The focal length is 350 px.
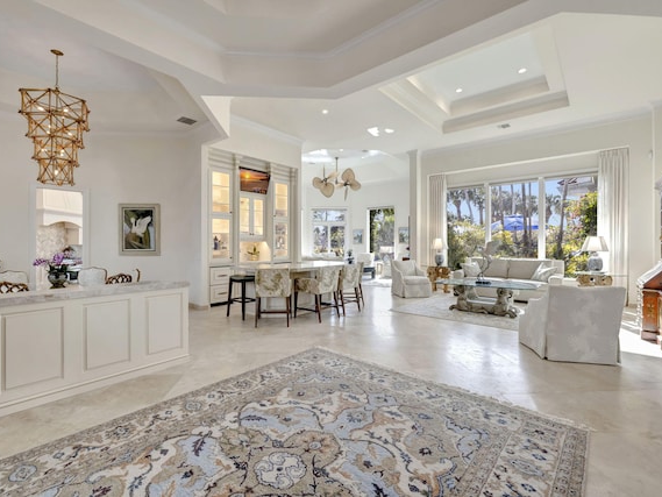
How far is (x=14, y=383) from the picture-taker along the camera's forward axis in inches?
98.8

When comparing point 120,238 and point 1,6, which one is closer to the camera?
point 1,6

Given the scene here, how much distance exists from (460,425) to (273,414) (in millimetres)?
1270

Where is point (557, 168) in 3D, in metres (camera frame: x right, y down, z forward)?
(4.98, -1.76, 7.77)

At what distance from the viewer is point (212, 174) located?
259 inches

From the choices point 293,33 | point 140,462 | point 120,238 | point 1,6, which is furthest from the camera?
point 120,238

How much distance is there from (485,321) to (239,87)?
186 inches

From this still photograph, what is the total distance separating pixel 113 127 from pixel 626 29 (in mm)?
7479

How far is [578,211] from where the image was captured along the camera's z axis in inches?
297

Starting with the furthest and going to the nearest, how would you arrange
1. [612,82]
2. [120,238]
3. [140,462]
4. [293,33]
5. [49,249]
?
[49,249]
[120,238]
[612,82]
[293,33]
[140,462]

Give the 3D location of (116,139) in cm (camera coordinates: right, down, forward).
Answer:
(-398, -203, 641)

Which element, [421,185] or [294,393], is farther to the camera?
[421,185]

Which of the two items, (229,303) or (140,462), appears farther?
(229,303)

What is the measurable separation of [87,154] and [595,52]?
7.93 meters

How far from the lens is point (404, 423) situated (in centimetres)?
237

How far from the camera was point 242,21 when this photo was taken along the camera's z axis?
319 cm

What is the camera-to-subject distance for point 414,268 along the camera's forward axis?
27.1 ft

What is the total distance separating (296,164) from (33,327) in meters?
6.21

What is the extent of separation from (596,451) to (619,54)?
481 centimetres

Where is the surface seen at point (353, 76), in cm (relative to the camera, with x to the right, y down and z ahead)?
(22, -176, 358)

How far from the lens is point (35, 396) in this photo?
8.53 ft

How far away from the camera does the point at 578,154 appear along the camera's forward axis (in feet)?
23.8

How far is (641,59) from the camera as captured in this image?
463cm
